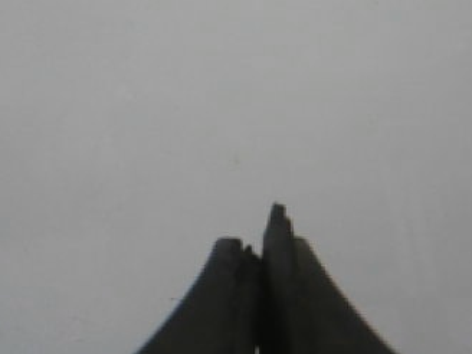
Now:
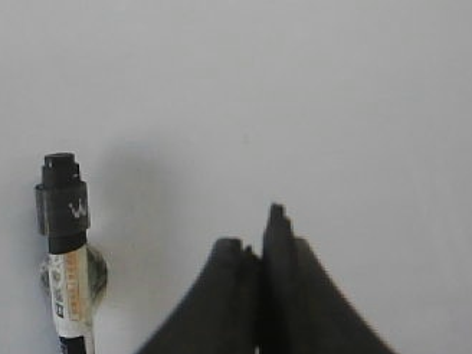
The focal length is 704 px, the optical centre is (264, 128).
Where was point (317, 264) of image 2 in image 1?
on the gripper
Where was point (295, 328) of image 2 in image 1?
on the gripper
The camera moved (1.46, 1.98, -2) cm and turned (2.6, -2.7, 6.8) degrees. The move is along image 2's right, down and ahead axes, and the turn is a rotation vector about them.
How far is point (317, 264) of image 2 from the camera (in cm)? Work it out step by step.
Match in image 1: it moves with the camera, so can't triangulate
Depth by eye ≈ 10.9 cm
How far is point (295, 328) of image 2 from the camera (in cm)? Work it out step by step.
Match in image 1: it moves with the camera, so can't triangulate
Depth by eye ≈ 9.2 cm
